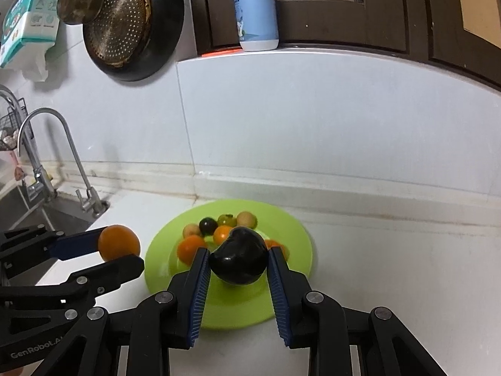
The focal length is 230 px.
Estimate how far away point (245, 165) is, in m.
0.381
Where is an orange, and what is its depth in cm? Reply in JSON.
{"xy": [118, 240], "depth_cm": 14.2}
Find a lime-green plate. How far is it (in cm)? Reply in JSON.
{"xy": [231, 307], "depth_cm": 22.7}
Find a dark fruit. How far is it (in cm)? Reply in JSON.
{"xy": [240, 260], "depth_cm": 10.9}
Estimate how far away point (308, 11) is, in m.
0.270
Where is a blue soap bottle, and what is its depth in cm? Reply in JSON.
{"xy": [261, 11], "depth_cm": 24.7}
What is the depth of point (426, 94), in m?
0.222
